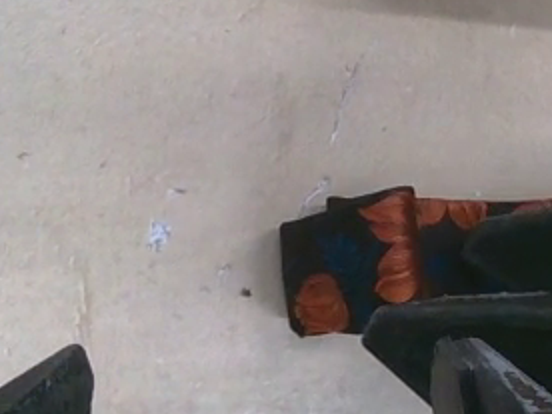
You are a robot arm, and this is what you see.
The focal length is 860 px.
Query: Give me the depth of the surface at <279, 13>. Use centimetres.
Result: 26.2 cm
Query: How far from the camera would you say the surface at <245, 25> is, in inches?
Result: 10.2 in
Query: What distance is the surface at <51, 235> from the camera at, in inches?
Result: 9.5 in
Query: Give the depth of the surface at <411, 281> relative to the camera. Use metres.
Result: 0.249 m
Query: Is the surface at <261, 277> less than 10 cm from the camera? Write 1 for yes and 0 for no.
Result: 0
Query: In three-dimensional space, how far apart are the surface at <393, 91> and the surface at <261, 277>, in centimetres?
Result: 7.4 cm
